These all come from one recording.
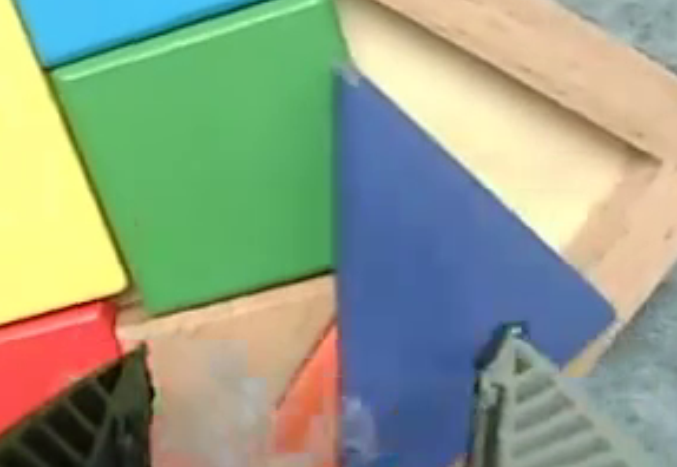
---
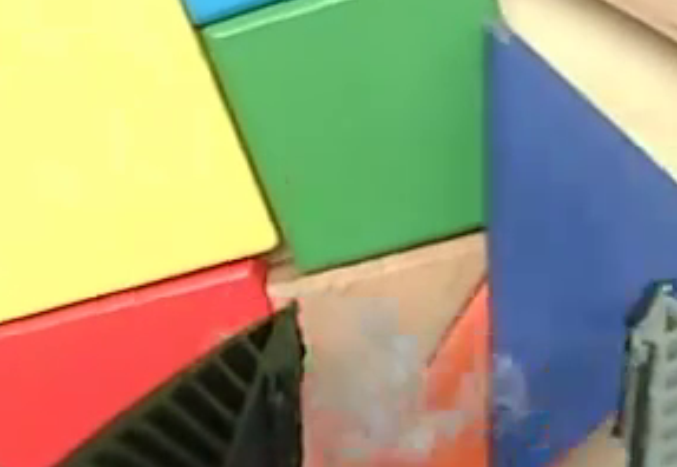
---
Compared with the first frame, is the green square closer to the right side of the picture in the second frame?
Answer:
yes
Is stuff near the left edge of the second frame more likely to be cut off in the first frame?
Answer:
yes
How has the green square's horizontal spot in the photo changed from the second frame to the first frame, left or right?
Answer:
left
